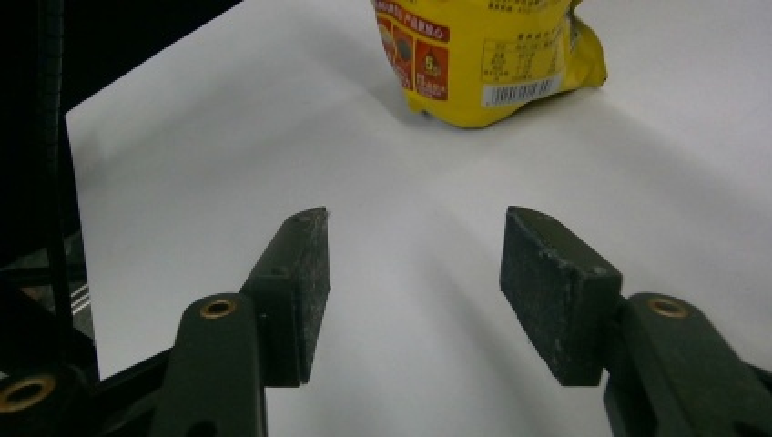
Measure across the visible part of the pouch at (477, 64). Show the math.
True size ≈ 9.5 cm
Edges: (390, 64), (605, 64)
Size in pixels = 605 - 390 = 215 px
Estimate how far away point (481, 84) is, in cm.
16.3
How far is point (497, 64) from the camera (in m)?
0.154
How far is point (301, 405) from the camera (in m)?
0.145
